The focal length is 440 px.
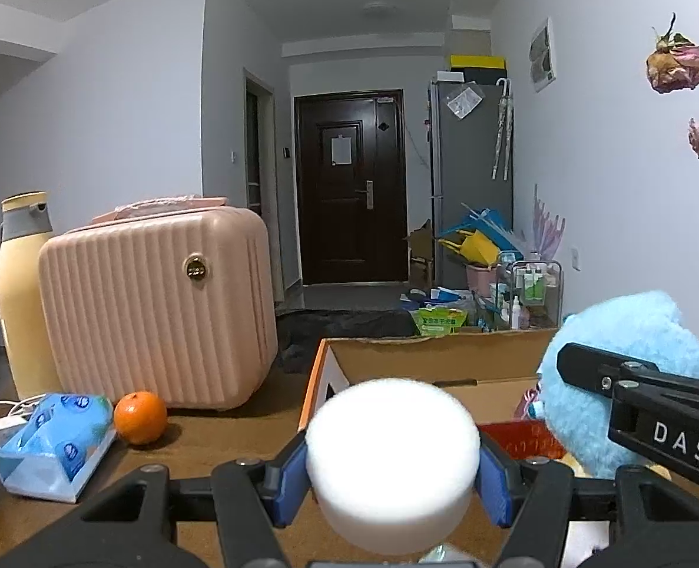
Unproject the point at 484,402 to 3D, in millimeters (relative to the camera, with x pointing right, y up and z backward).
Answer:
(157, -137, -484)

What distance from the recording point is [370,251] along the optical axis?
4.886m

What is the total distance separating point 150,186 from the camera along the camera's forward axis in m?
2.671

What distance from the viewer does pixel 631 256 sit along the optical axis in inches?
48.08

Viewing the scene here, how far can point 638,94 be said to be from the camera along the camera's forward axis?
1072mm

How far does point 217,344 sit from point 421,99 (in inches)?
180.54

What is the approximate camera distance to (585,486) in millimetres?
87

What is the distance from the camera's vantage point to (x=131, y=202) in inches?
106.44

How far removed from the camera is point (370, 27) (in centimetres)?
393.0

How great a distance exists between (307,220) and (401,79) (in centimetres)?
188.7

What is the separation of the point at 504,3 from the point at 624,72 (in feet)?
6.492

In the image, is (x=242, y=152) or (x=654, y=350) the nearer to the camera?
(x=654, y=350)

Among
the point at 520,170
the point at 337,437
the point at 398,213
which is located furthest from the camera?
the point at 398,213

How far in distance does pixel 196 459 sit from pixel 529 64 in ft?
8.591

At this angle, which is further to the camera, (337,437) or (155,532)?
(337,437)

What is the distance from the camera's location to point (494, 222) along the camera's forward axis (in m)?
2.504

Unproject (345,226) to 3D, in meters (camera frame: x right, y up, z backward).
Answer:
(-0.051, 0.637, -4.865)
